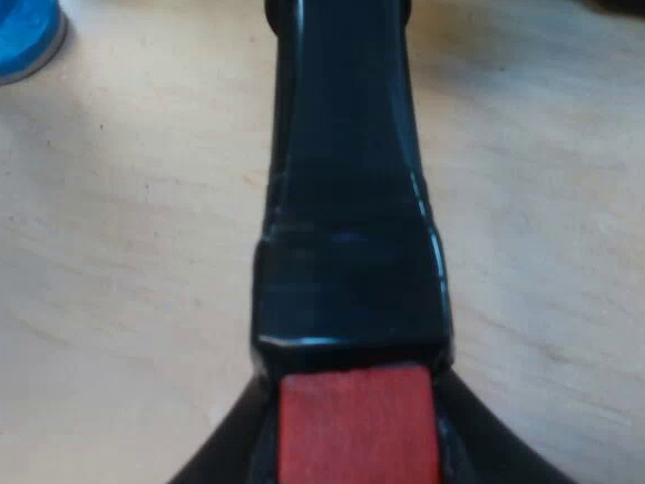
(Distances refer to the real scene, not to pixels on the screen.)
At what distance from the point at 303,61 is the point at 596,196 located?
149 mm

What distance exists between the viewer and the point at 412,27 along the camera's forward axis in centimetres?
26.4

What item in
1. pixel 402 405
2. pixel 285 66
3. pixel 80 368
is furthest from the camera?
pixel 80 368

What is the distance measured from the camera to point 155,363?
0.21m

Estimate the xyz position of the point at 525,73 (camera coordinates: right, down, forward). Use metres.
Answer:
(0.074, -0.061, 0.248)

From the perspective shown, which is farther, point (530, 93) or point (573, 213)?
point (530, 93)

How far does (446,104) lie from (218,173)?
85mm

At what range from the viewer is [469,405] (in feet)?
0.29

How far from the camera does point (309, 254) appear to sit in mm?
90

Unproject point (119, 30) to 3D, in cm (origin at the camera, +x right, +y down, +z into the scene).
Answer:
(-8.2, -8.6, 28.2)

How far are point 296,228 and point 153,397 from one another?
0.14 metres

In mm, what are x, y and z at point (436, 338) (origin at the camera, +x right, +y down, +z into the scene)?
(14, 12, 84)

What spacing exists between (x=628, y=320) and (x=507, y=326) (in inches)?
1.39

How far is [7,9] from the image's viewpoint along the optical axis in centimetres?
26.0

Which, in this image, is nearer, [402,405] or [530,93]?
[402,405]

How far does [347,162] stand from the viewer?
9.6 cm

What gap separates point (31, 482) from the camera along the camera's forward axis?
201 mm

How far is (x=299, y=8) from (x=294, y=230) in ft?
0.13

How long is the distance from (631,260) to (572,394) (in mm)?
48

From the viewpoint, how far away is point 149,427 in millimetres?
204

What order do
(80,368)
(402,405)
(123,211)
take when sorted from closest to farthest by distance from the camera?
(402,405)
(80,368)
(123,211)

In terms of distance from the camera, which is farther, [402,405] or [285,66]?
[285,66]

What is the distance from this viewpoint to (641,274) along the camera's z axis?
0.21m
